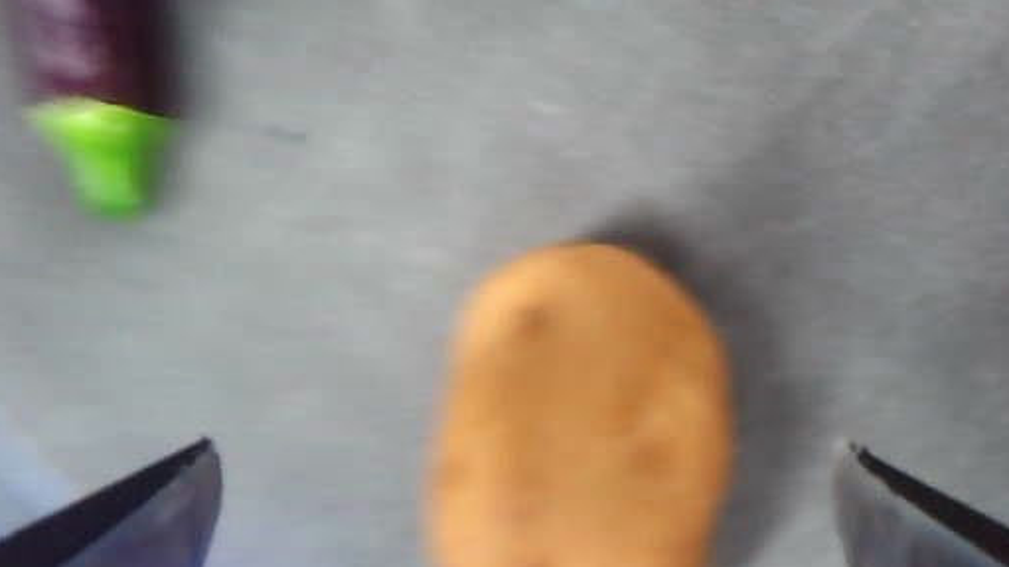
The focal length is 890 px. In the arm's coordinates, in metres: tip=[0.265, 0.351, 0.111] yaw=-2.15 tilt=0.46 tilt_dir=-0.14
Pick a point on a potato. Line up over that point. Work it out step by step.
Potato: pixel (581, 461)
Going straight down, the gripper lands at: (596, 459)
Offset right in the picture ≈ -0.003 m
Offset up in the picture ≈ -0.001 m
Picture right, in the arm's axes = (cos(yaw), sin(yaw)) = (cos(-2.15), sin(-2.15)) = (-0.547, -0.837)
Picture up, in the arm's axes = (-sin(yaw), cos(yaw)) = (0.837, -0.547)
Move = offset right · picture right + offset up · picture up = -0.003 · (-0.547, -0.837) + (-0.001) · (0.837, -0.547) = (0.001, 0.003) m
New position = tip + move = (0.265, 0.351) + (0.001, 0.003) = (0.266, 0.354) m
Distance to move = √(0.001² + 0.003²) = 0.003 m
Lined up already (within 0.02 m)? 0.003 < 0.02, so yes
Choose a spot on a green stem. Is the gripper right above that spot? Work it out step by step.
Green stem: pixel (109, 153)
Going straight down, the gripper lands at: (596, 459)
Offset right in the picture ≈ -0.134 m
Offset up in the picture ≈ 0.070 m
Picture right, in the arm's axes = (cos(yaw), sin(yaw)) = (cos(-2.15), sin(-2.15)) = (-0.547, -0.837)
Picture up, in the arm's axes = (-sin(yaw), cos(yaw)) = (0.837, -0.547)
Move = offset right · picture right + offset up · picture up = -0.134 · (-0.547, -0.837) + 0.070 · (0.837, -0.547) = (0.132, 0.074) m
New position = tip + move = (0.265, 0.351) + (0.132, 0.074) = (0.397, 0.425) m
Distance to move = √(0.132² + 0.074²) = 0.151 m
Lined up (within 0.02 m)? 0.151 ≥ 0.02, so no
